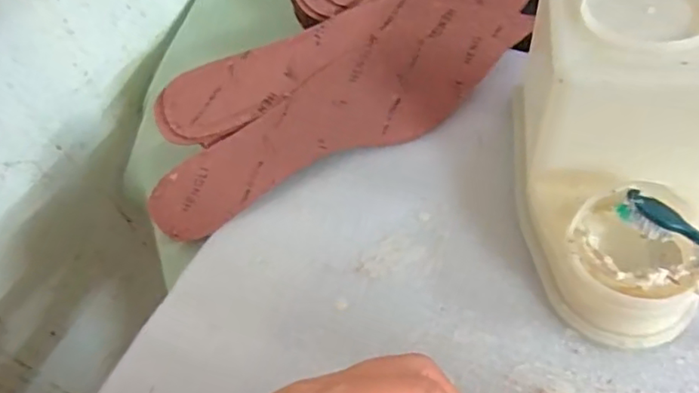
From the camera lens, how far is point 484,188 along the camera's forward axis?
383mm

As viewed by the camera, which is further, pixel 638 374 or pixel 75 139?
pixel 75 139

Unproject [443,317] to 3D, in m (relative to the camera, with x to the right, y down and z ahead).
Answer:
(0.053, 0.068, 0.332)

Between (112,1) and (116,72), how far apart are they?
0.062m

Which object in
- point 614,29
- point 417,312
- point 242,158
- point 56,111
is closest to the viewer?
point 614,29

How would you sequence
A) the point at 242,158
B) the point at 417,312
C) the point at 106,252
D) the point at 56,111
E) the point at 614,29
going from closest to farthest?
the point at 614,29, the point at 417,312, the point at 242,158, the point at 56,111, the point at 106,252

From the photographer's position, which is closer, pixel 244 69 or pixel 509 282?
pixel 509 282

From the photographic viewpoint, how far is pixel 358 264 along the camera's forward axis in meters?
0.359

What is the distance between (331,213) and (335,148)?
52 millimetres

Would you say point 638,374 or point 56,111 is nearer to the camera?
point 638,374

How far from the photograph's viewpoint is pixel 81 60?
1.733 ft

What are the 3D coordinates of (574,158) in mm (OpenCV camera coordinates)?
(122, -20, 319)

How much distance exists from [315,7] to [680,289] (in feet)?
1.100

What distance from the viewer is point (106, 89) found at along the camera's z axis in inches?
22.05

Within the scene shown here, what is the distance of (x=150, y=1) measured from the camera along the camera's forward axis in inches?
22.75

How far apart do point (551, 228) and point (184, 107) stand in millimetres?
268

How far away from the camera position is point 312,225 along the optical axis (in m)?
0.388

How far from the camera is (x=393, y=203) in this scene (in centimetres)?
38.4

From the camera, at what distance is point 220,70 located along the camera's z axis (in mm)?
448

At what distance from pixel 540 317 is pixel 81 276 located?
460 millimetres

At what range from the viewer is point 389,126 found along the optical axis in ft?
1.374

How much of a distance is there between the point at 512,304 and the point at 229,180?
210 mm

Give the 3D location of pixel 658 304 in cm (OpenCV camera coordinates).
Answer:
(15.3, 5.4, 28.8)
